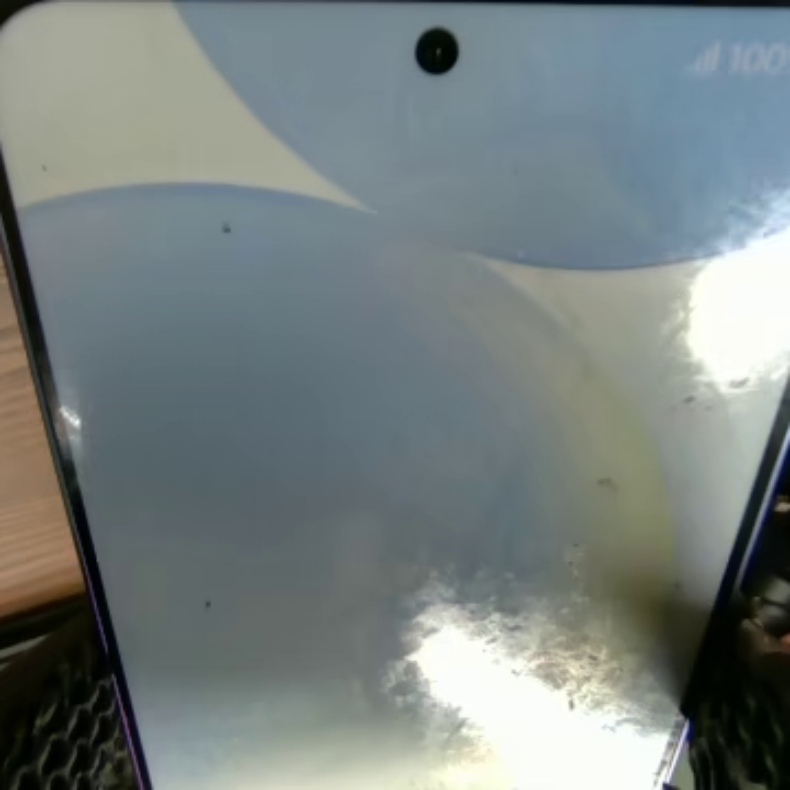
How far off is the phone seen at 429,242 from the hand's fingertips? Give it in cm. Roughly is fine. Close to 6 cm.
